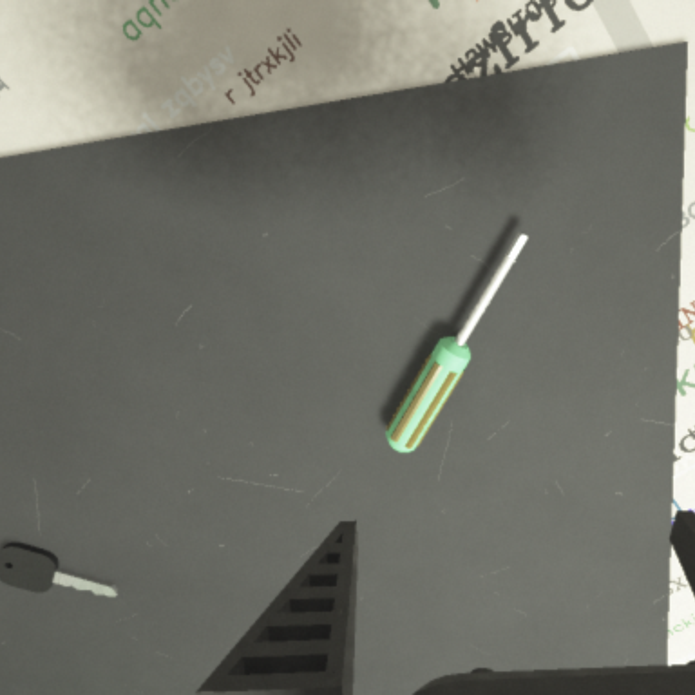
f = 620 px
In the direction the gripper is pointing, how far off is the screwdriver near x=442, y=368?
Moving straight along its axis, the tool tip reaches the level of the screwdriver near x=442, y=368 after 10.4 centimeters.
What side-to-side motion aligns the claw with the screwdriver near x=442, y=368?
The left-right offset of the screwdriver near x=442, y=368 with respect to the end effector is 1.0 centimeters to the left.
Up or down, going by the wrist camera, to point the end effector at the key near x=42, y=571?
Aiming the end effector at the key near x=42, y=571 requires, in the camera image, a move down.
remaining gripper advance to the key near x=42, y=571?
The remaining forward travel before the fingers are even with the key near x=42, y=571 is 11.7 centimeters.
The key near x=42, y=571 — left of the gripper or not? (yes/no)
yes
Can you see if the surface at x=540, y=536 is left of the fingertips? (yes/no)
no
